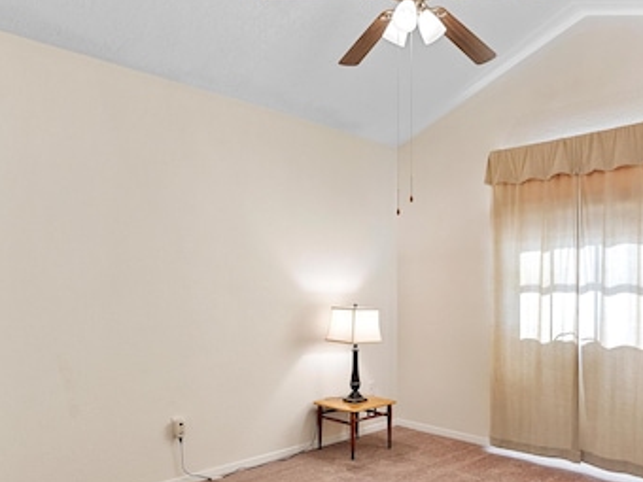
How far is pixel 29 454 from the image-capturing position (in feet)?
9.72

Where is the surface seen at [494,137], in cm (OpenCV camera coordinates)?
(133, -79, 423)

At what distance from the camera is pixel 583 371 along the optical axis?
3465 millimetres

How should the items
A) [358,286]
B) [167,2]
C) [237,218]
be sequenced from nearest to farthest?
[167,2] → [237,218] → [358,286]

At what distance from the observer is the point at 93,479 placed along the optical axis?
315cm

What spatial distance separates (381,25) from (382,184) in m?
2.39

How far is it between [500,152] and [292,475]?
270cm

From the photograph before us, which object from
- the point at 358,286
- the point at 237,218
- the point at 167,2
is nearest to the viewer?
the point at 167,2

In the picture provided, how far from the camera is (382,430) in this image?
15.2ft

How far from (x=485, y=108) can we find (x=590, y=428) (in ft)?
8.11

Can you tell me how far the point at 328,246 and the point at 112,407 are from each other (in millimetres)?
1888

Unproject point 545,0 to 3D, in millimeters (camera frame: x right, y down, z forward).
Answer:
(1373, -1451, 3410)

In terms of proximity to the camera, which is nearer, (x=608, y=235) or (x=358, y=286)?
(x=608, y=235)

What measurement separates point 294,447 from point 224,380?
31.4 inches

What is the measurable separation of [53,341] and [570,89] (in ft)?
11.6

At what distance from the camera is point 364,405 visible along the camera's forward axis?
3966 mm

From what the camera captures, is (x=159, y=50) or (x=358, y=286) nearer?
(x=159, y=50)

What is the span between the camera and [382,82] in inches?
160

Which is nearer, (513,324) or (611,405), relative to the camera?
(611,405)

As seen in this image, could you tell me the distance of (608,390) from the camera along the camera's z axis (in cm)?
331

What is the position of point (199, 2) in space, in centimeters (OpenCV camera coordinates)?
(-60, -119, 307)

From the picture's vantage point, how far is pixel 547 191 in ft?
12.3

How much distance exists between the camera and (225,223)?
3.82 metres
